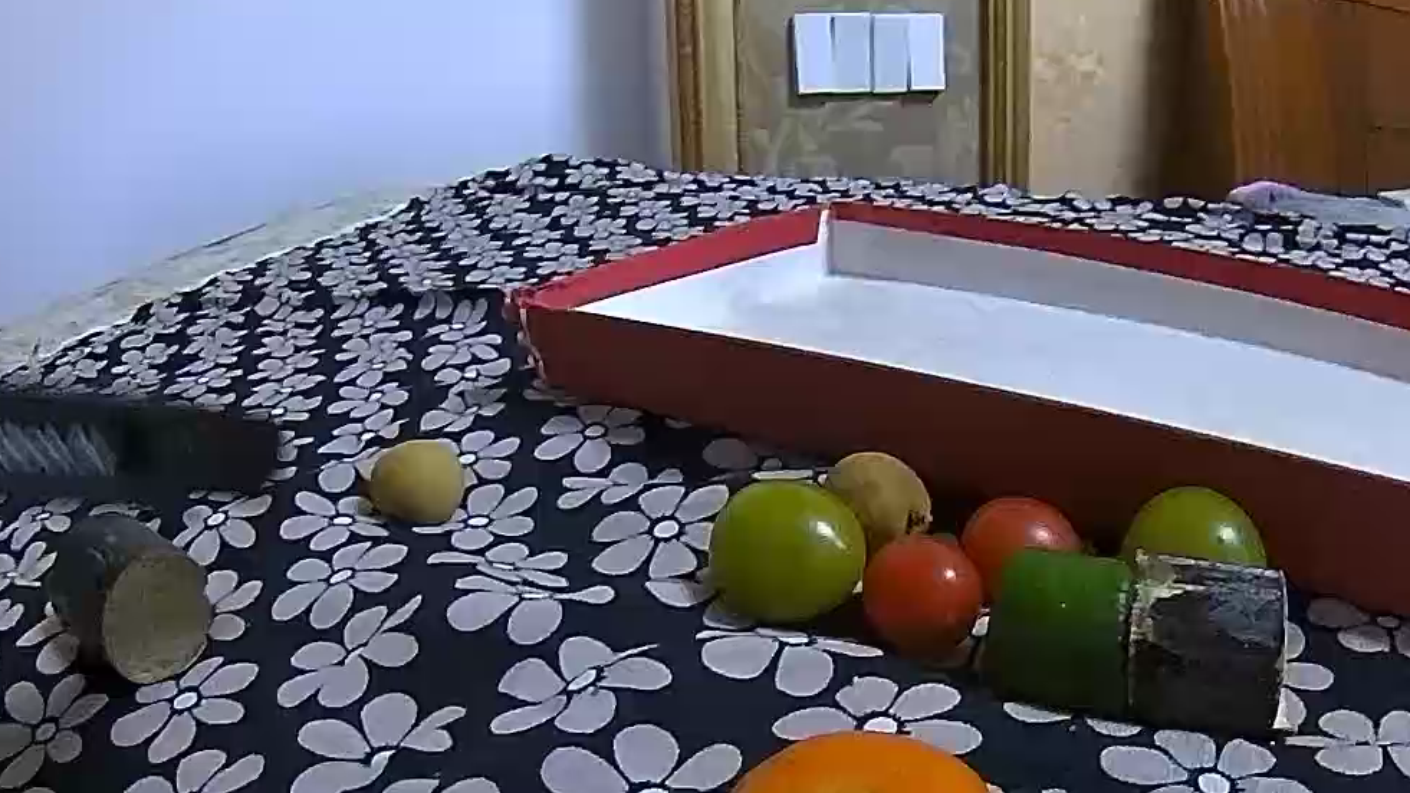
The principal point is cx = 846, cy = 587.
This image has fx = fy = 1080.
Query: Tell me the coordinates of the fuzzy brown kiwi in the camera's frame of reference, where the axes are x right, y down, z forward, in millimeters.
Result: 6, -15, 257
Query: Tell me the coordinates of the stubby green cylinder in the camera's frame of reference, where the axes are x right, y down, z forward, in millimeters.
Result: 40, 13, 204
